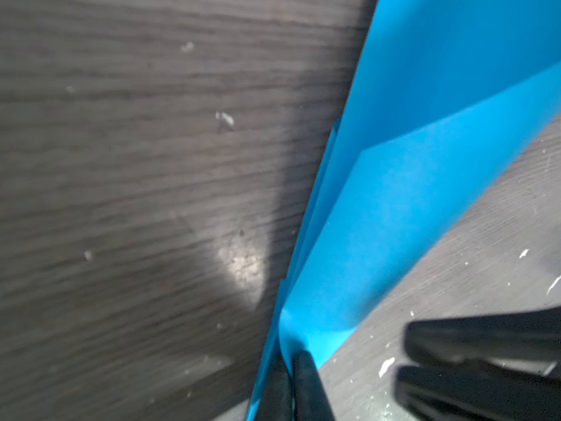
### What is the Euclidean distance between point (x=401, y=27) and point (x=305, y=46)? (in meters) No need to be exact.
0.03 m.

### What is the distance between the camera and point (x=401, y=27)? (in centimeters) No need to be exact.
7 cm.

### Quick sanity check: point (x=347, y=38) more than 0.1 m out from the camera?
No.

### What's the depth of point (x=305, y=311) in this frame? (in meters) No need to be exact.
0.08 m.

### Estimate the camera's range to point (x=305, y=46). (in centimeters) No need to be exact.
7 cm.

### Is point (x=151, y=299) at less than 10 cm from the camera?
Yes.

